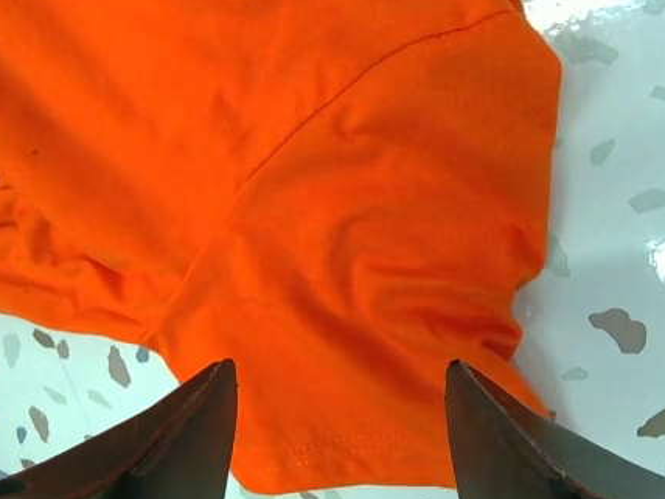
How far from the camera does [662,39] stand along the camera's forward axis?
0.581 ft

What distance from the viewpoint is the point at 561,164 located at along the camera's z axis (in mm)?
194

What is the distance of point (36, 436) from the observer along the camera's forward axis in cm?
32.3

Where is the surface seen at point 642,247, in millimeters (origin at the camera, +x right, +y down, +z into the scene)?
(98, 0, 190)

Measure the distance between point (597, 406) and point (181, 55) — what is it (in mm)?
195

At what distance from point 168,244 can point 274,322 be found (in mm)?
53

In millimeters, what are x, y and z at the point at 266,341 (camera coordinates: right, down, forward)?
(-27, 37, 245)

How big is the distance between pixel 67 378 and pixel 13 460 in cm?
7.9

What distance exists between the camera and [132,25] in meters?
0.24

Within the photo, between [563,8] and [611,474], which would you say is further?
[563,8]

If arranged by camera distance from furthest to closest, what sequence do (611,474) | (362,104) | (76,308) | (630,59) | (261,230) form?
1. (76,308)
2. (261,230)
3. (362,104)
4. (630,59)
5. (611,474)

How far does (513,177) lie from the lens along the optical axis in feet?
0.64

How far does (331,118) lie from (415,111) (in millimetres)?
30

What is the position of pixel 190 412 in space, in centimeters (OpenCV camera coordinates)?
(-2.5, 2.9, 10.6)

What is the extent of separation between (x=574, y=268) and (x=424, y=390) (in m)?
0.07

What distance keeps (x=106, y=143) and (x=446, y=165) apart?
0.443 ft

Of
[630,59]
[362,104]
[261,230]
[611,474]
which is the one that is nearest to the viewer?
[611,474]

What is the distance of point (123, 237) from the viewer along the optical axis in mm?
247

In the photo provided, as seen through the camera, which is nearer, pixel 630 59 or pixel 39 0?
pixel 630 59

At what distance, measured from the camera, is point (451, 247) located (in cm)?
20.9

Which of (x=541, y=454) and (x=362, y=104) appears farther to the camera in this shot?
(x=362, y=104)

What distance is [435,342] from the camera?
0.690 ft

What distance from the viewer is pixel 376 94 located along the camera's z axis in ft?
0.66
